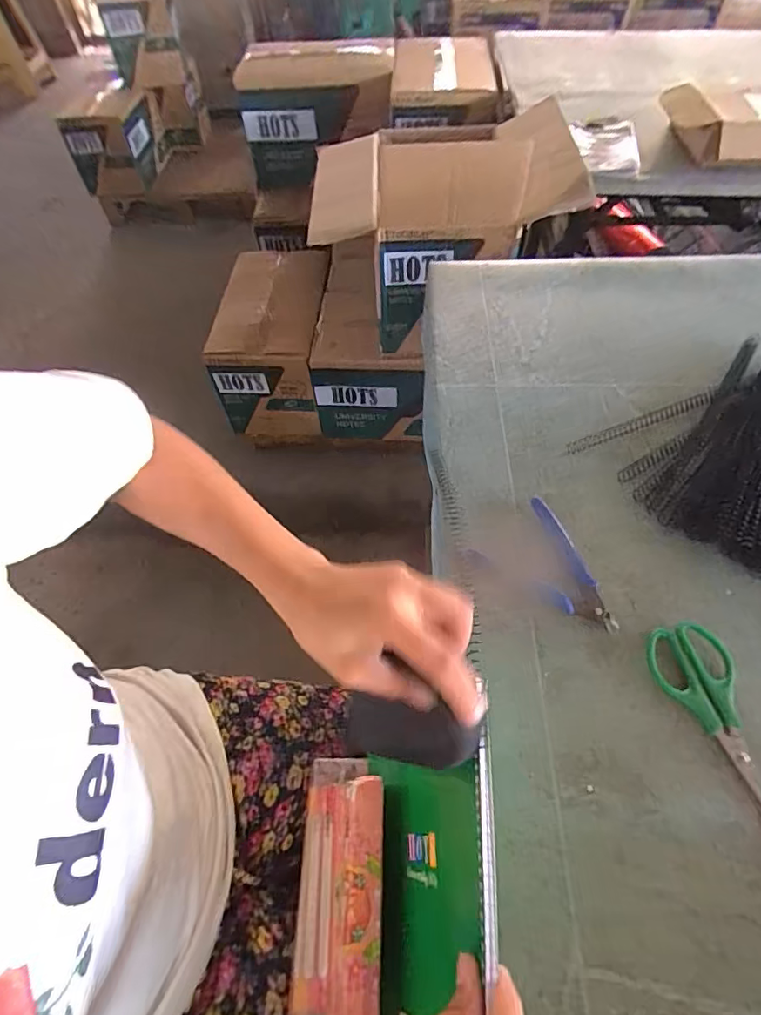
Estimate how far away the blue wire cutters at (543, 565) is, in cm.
40.0
